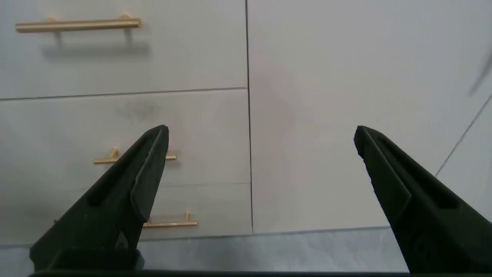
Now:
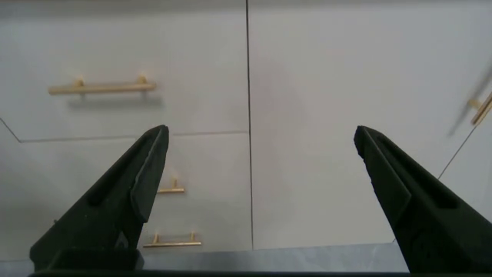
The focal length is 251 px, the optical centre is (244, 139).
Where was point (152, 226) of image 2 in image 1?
hidden
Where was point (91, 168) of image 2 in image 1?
[73, 133]
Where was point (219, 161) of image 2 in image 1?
[214, 123]
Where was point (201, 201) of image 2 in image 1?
[195, 175]
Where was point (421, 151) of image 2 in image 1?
[436, 111]
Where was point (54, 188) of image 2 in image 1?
[36, 158]
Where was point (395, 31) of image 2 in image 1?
out of view
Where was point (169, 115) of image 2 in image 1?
[158, 66]
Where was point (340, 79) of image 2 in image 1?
[348, 16]
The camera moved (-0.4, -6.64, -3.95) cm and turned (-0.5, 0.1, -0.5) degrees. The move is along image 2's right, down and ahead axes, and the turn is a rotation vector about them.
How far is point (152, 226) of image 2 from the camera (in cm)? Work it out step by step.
Same point in image 1: hidden, so can't triangulate
Estimated depth ≈ 58.7 cm
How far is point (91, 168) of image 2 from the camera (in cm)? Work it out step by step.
Same point in image 1: (73, 133)
Lens distortion: small
Without the rotation = (73, 133) rotated by (0.5, -0.1, 0.5) degrees = (72, 129)
Disparity in y = 129 − 168 = -39 px
Pixels from centre = 129 − 139 = -10 px
Depth = (focal length × move down − pixels from centre × move ahead) / disparity = (251 × (-6.64) − (-10) × (-3.95)) / (-39) = (-1666.64 − 39.5) / (-39) = -1706.14 / (-39) = 43.7 cm
